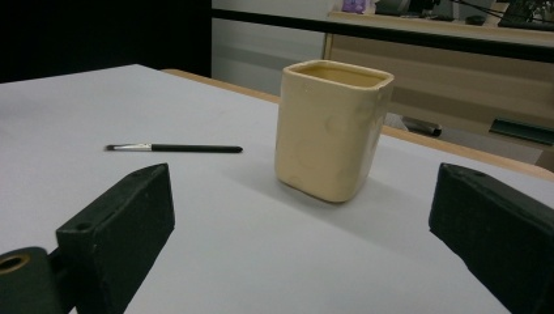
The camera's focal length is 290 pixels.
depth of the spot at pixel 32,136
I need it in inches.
13.0 in

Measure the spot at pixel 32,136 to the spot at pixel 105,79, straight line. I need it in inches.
10.2 in

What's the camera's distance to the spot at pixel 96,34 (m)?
1.174 m

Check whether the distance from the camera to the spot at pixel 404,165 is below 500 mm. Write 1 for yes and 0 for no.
1

